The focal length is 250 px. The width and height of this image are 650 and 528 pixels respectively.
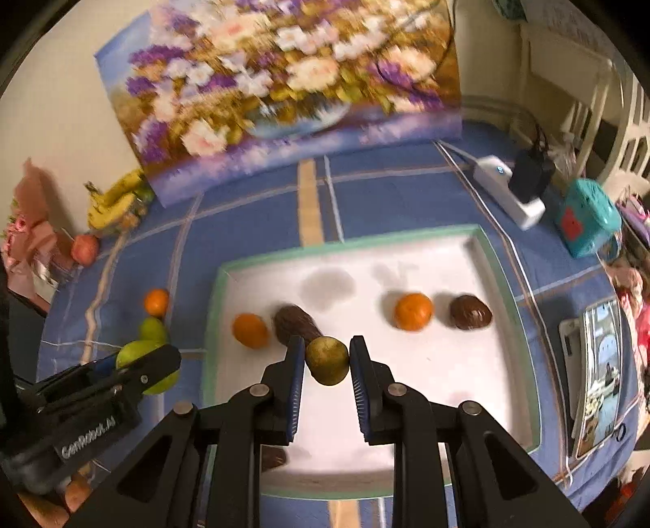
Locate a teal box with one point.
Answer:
[586,217]

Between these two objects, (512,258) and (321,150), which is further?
(321,150)

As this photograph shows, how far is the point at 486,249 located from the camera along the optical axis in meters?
0.218

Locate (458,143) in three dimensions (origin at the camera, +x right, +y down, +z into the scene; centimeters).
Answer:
(23.8, -23.9, 34.6)

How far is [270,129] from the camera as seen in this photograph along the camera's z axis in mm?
337

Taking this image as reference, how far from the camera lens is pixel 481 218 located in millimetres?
263

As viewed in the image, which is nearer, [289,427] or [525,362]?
[289,427]

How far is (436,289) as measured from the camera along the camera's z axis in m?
0.231

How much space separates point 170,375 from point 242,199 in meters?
0.298

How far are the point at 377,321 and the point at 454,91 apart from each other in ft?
1.280

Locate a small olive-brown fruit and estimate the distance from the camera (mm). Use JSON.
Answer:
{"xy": [327, 361], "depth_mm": 115}

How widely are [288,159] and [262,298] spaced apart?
0.248 m

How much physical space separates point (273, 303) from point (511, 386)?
10.08 inches

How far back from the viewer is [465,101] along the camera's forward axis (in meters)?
0.357

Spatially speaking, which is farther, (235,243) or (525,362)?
(235,243)

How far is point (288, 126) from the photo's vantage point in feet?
1.104

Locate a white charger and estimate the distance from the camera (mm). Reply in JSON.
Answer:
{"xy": [505, 192], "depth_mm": 248}

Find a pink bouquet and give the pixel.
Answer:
(29,240)

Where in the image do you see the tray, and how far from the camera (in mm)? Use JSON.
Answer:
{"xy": [447, 385], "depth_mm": 185}

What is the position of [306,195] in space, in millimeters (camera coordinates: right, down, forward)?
(-23, -114, 328)

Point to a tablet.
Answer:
(601, 361)

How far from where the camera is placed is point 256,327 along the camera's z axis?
0.219m

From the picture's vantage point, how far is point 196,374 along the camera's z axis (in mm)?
236
